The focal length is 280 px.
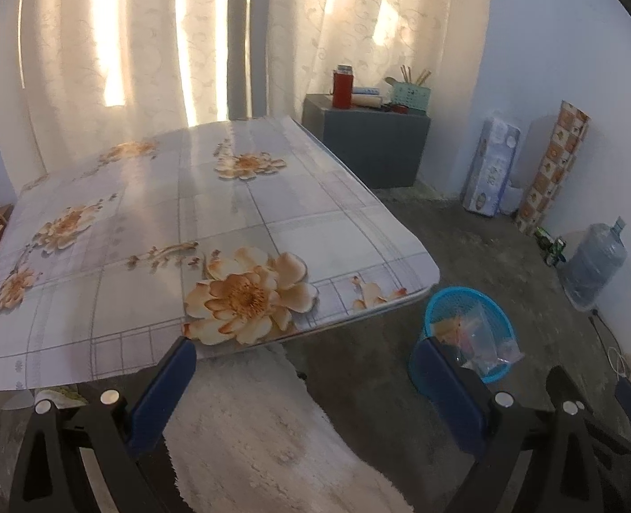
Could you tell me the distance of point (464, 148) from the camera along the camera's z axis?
1.150 metres

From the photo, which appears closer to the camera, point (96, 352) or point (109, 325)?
point (96, 352)

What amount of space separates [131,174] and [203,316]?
353mm

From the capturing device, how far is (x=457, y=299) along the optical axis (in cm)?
61.6

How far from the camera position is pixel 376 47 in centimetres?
105.1

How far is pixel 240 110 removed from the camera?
1.056 meters

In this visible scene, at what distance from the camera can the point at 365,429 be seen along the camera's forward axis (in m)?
0.557

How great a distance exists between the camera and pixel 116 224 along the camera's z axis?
293mm

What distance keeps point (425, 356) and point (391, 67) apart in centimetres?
151.0

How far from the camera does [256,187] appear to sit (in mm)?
367

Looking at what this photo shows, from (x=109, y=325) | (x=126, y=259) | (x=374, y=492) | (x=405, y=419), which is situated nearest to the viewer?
(x=374, y=492)

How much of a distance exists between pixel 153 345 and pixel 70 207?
0.348 metres

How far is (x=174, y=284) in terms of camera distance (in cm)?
23.4

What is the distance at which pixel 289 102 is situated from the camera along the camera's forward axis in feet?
3.457

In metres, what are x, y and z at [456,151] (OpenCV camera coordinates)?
(0.699, -0.521, 1.161)

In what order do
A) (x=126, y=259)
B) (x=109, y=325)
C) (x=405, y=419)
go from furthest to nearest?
(x=405, y=419), (x=126, y=259), (x=109, y=325)

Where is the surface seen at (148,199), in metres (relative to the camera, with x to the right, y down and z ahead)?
(-0.239, -0.084, 0.337)

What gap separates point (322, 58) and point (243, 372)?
52.71 inches

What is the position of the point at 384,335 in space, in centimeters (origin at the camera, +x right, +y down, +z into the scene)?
(20.0, 22.6, 75.0)

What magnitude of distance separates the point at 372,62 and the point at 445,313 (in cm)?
122.2

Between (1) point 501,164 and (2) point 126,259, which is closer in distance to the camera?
(2) point 126,259

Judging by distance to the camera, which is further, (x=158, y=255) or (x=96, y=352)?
(x=158, y=255)

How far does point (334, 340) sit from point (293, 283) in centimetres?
53.0
